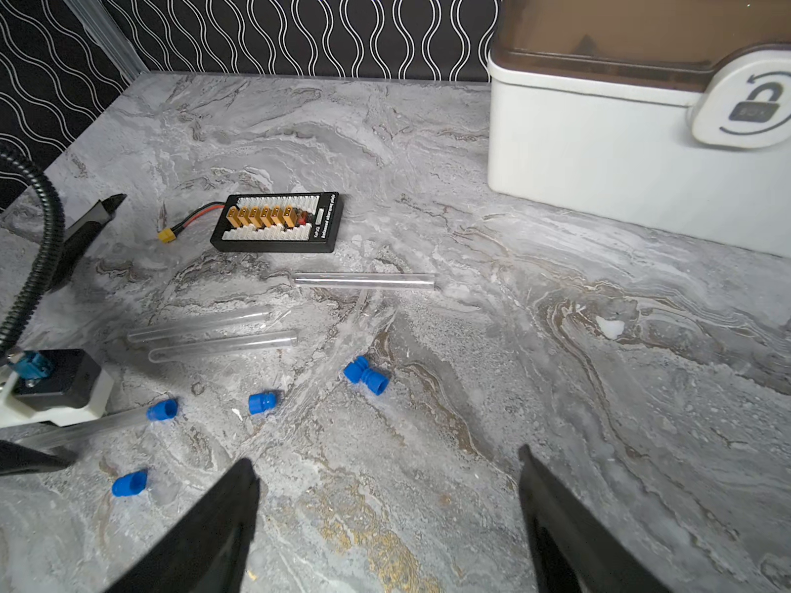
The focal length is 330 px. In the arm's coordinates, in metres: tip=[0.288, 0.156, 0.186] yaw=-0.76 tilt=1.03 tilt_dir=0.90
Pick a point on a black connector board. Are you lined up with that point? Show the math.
Black connector board: pixel (286, 223)
Going straight down, the gripper lands at: (427, 501)
Offset right in the image ≈ -0.145 m
Offset up in the image ≈ 0.250 m
Image right, in the arm's axes = (cos(yaw), sin(yaw)) = (cos(-0.76), sin(-0.76)) = (0.725, -0.689)
Image up, in the arm's axes = (-sin(yaw), cos(yaw)) = (0.689, 0.725)
Move = offset right × image right + offset up × image up = -0.145 × (0.725, -0.689) + 0.250 × (0.689, 0.725) = (0.067, 0.281) m
Target = tip + move = (0.288, 0.156) + (0.067, 0.281) = (0.355, 0.437) m
Distance to move = √(0.067² + 0.281²) = 0.289 m
Lined up (within 0.02 m)? 0.289 ≥ 0.02, so no
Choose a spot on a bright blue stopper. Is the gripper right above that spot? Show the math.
Bright blue stopper: pixel (263, 402)
Going straight down, the gripper lands at: (427, 501)
Offset right in the image ≈ -0.136 m
Offset up in the image ≈ 0.068 m
Image right, in the arm's axes = (cos(yaw), sin(yaw)) = (cos(-0.76), sin(-0.76)) = (0.725, -0.689)
Image up, in the arm's axes = (-sin(yaw), cos(yaw)) = (0.689, 0.725)
Move = offset right × image right + offset up × image up = -0.136 × (0.725, -0.689) + 0.068 × (0.689, 0.725) = (-0.052, 0.143) m
Target = tip + move = (0.288, 0.156) + (-0.052, 0.143) = (0.236, 0.299) m
Distance to move = √((-0.052)² + 0.143²) = 0.152 m
Lined up (within 0.02 m)? 0.152 ≥ 0.02, so no
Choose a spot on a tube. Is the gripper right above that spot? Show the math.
Tube: pixel (181, 353)
Going straight down, the gripper lands at: (427, 501)
Offset right in the image ≈ -0.240 m
Offset up in the image ≈ 0.119 m
Image right, in the arm's axes = (cos(yaw), sin(yaw)) = (cos(-0.76), sin(-0.76)) = (0.725, -0.689)
Image up, in the arm's axes = (-sin(yaw), cos(yaw)) = (0.689, 0.725)
Move = offset right × image right + offset up × image up = -0.240 × (0.725, -0.689) + 0.119 × (0.689, 0.725) = (-0.092, 0.252) m
Target = tip + move = (0.288, 0.156) + (-0.092, 0.252) = (0.196, 0.408) m
Distance to move = √((-0.092)² + 0.252²) = 0.268 m
Lined up (within 0.02 m)? 0.268 ≥ 0.02, so no
